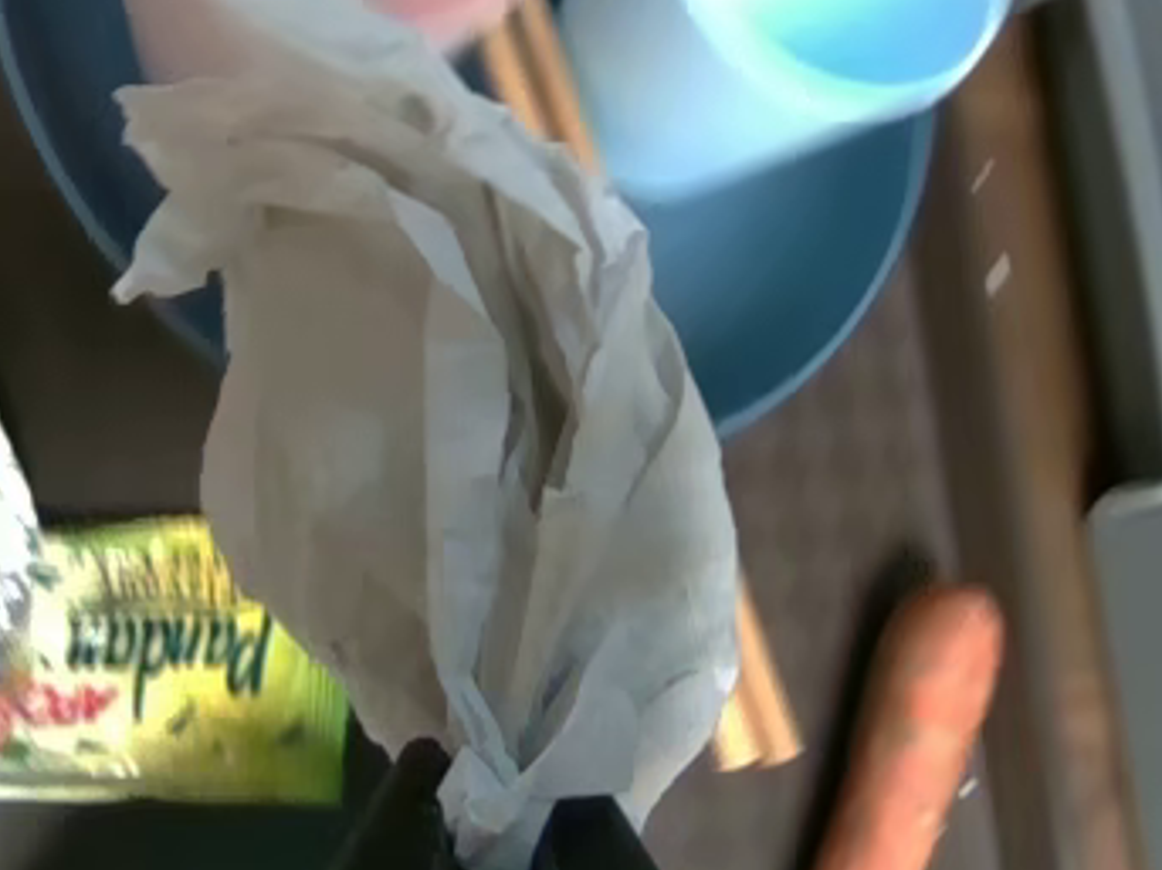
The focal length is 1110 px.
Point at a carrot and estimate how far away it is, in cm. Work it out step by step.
Pixel: (933, 671)
Edge pixels: (846, 792), (943, 822)
Size in the image = √((943 − 846)² + (822 − 792)²) = 102 px
Real size ≈ 2.2 cm
Depth = focal length × real size ÷ size in the image = 1110 × 2.2 ÷ 102 = 23.9 cm
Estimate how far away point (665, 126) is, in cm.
22.7
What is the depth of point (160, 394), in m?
0.232
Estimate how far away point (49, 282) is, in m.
0.228
